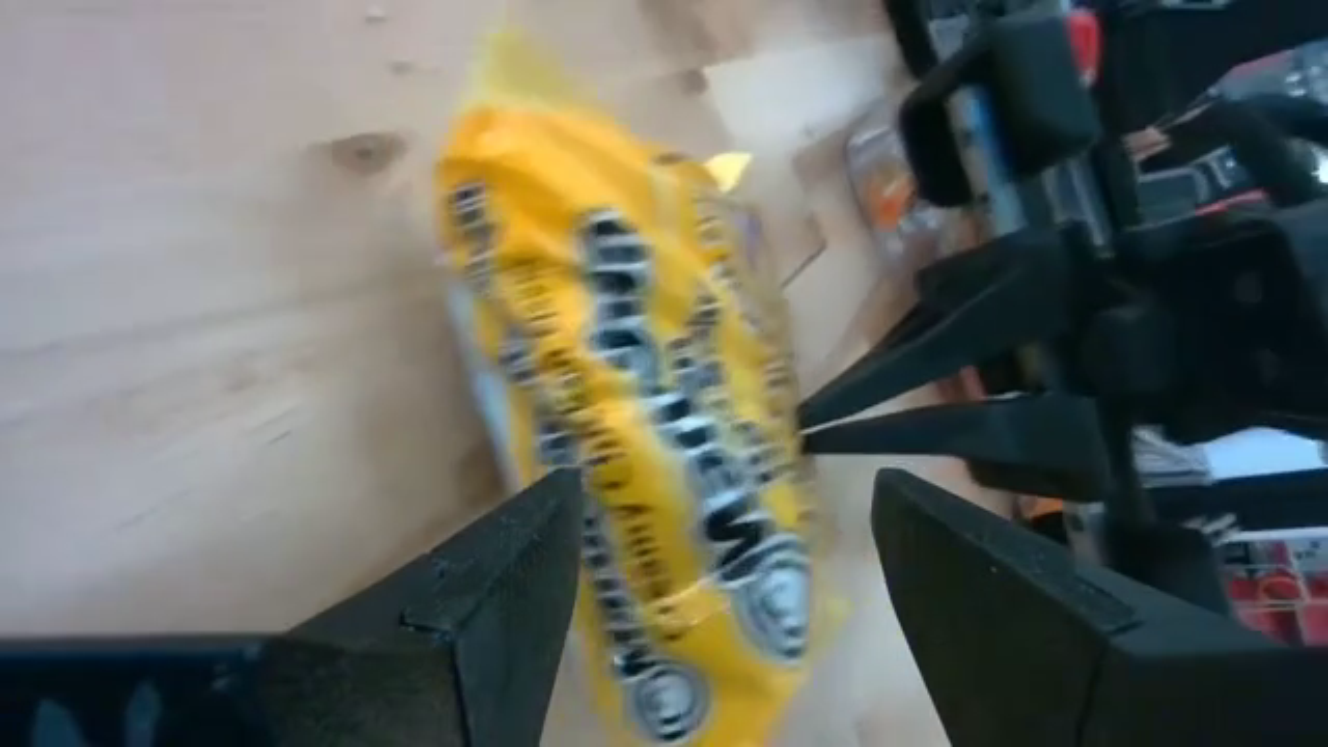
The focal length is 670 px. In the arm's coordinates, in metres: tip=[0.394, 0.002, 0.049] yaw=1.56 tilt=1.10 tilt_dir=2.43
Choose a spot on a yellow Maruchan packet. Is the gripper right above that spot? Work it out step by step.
Yellow Maruchan packet: at (652, 391)
Going straight down, the gripper lands at: (666, 508)
Offset right in the picture: about -0.003 m
Offset up in the picture: about 0.021 m
Picture right, in the arm's axes = (cos(yaw), sin(yaw)) = (cos(1.56), sin(1.56)) = (0.011, 1.000)
Picture up, in the arm's axes = (-sin(yaw), cos(yaw)) = (-1.000, 0.011)
Move = offset right * picture right + offset up * picture up = -0.003 * (0.011, 1.000) + 0.021 * (-1.000, 0.011) = (-0.021, -0.003) m
Target = tip + move = (0.394, 0.002) + (-0.021, -0.003) = (0.373, -0.001) m
Distance to move = sqrt((-0.021)^2 + (-0.003)^2) = 0.021 m
Lined up (within 0.02 m)? 0.021 >= 0.02, so no
